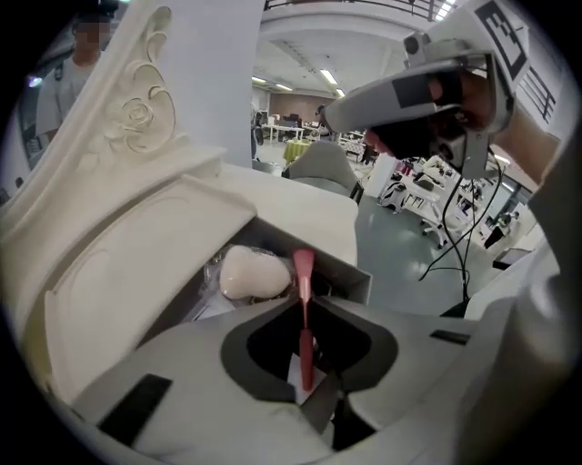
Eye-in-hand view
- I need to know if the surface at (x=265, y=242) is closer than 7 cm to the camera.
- No.
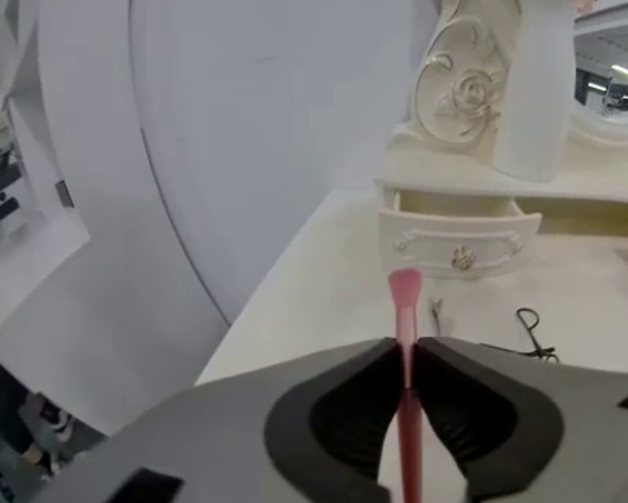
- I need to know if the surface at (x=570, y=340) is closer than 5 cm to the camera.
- No.
